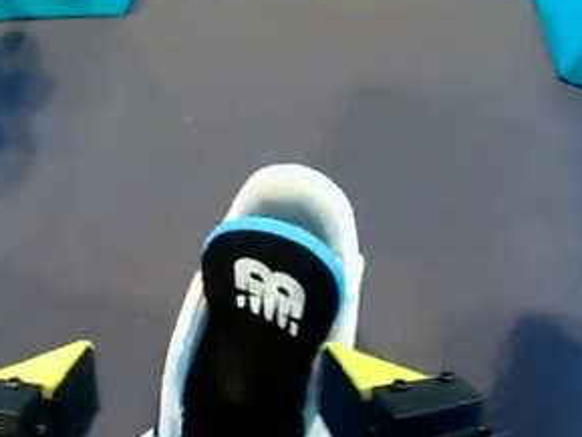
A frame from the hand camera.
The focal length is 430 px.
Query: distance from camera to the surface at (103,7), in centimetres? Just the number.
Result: 31.3
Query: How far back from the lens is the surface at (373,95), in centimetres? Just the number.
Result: 31.1
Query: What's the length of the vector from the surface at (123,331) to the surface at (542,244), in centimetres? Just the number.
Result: 30.7
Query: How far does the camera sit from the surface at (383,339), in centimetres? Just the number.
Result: 26.1
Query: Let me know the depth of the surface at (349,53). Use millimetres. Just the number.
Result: 321
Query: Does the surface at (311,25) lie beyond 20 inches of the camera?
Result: no
